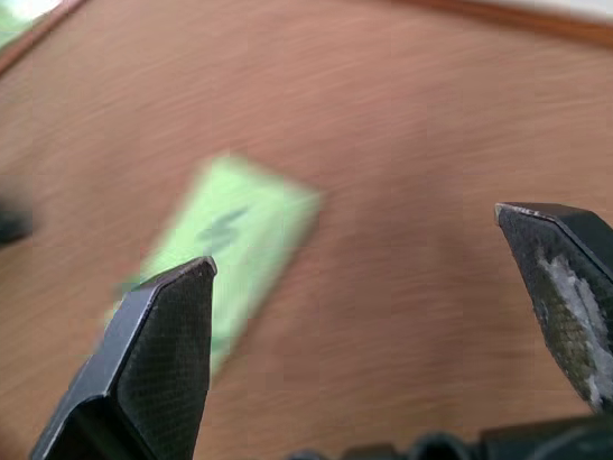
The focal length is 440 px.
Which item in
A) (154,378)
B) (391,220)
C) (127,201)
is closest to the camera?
(154,378)

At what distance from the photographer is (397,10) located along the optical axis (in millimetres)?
228

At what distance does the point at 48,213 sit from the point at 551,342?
20.6 centimetres

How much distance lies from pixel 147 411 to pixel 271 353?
0.09 metres

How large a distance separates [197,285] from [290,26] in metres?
0.18

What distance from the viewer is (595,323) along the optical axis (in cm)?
6.7

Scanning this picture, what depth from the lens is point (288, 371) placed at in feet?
0.49

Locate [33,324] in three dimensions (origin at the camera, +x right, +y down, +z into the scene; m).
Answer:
(-0.109, 0.038, 0.178)

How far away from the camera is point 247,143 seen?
0.662 ft

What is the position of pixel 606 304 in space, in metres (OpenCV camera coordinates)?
(0.044, 0.011, 0.064)

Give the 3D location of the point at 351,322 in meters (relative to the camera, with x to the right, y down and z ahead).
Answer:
(0.016, 0.032, 0.154)

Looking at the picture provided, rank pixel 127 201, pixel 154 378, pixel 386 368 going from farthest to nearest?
1. pixel 127 201
2. pixel 386 368
3. pixel 154 378

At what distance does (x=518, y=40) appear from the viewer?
204 millimetres

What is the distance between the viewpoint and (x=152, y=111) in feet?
0.73

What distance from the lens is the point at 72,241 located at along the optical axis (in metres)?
0.19

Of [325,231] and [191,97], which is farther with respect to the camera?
[191,97]

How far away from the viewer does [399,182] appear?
17.6 cm

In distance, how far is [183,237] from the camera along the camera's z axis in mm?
184

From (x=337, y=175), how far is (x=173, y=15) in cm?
15.8

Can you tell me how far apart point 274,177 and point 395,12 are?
0.375 ft

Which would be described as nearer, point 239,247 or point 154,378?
point 154,378

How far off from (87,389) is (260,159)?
0.14 m

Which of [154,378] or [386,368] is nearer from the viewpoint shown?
[154,378]
